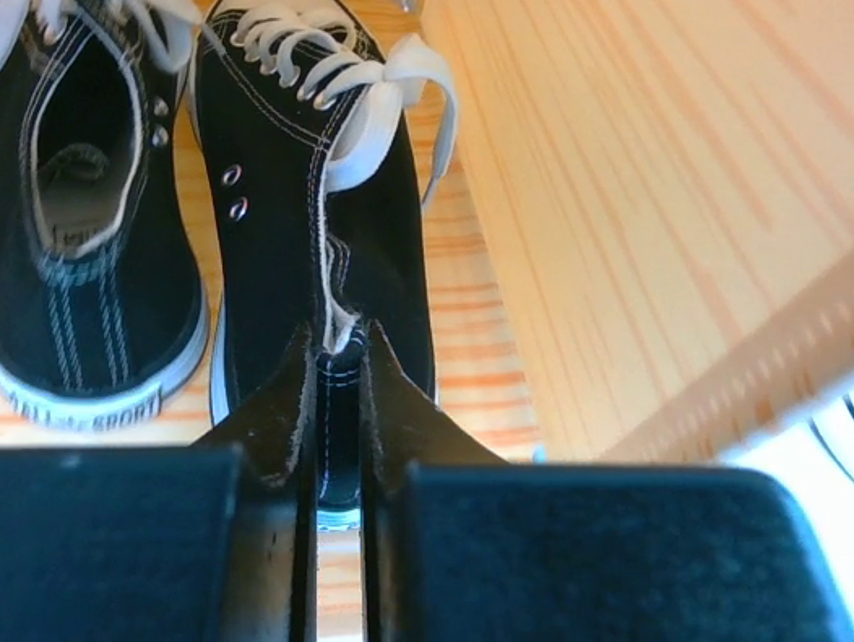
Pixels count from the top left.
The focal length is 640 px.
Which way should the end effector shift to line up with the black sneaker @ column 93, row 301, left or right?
From what I can see, left.

